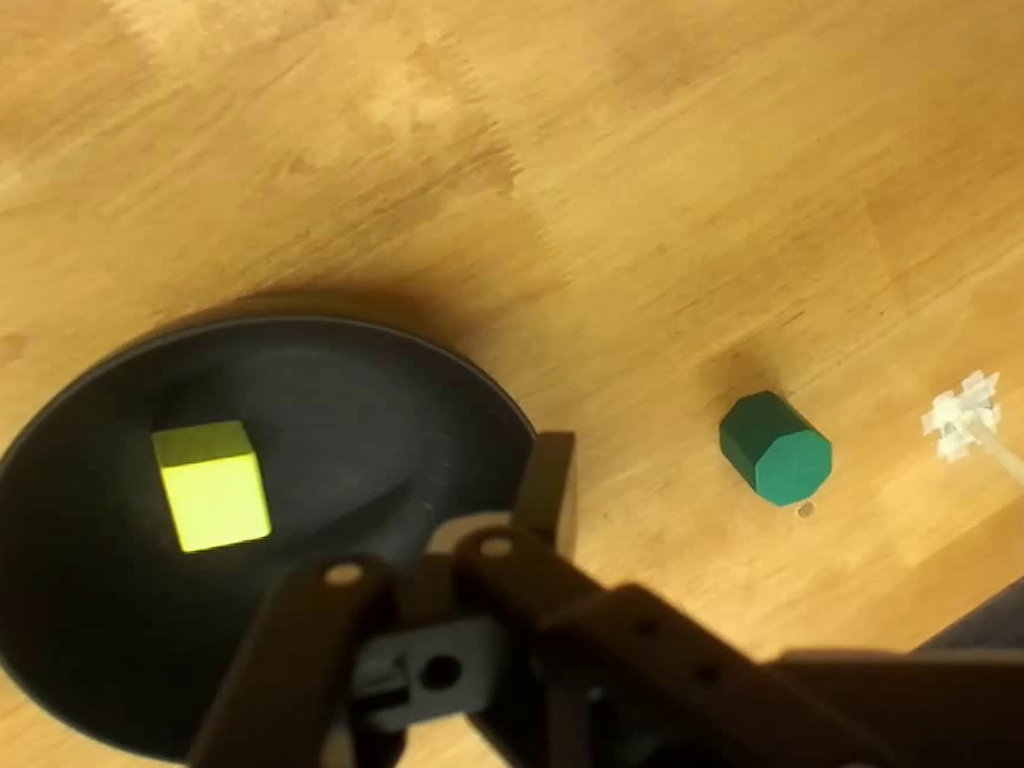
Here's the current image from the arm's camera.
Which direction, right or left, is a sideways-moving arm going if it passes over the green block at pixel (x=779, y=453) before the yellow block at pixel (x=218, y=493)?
left
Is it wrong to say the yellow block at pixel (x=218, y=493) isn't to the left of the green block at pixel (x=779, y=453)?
yes
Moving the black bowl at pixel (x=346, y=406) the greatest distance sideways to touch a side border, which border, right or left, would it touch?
right
